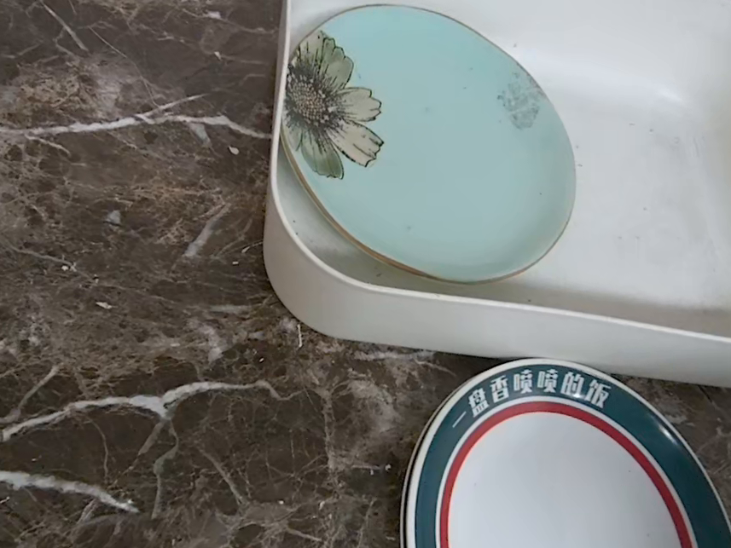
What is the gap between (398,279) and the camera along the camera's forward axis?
34.4 centimetres

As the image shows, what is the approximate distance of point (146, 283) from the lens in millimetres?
297

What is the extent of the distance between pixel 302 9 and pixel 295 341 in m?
0.221

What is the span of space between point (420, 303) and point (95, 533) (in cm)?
17.4

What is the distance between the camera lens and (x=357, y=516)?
280mm

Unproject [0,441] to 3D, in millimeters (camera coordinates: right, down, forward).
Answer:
(-167, 71, 243)

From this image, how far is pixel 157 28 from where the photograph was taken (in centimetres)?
37.6

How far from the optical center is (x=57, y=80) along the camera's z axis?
0.335m

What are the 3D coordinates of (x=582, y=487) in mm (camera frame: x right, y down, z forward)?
(114, 108, 314)

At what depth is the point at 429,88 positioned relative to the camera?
407 millimetres

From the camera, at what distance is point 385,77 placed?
1.304ft

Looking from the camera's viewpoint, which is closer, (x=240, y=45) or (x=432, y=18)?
(x=240, y=45)

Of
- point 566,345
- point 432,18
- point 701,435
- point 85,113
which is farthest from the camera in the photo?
point 432,18

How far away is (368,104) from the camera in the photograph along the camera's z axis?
0.383m

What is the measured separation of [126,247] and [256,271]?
0.233 feet

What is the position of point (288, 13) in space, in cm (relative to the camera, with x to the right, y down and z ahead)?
(-4.1, -12.4, 30.2)

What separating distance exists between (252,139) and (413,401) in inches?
7.03

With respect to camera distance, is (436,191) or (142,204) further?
(436,191)

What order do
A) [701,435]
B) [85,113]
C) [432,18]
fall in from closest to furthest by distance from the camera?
1. [85,113]
2. [701,435]
3. [432,18]

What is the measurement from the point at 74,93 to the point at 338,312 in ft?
0.682

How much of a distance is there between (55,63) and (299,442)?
0.846 ft

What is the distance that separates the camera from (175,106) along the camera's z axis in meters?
0.353

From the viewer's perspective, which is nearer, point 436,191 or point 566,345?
point 566,345
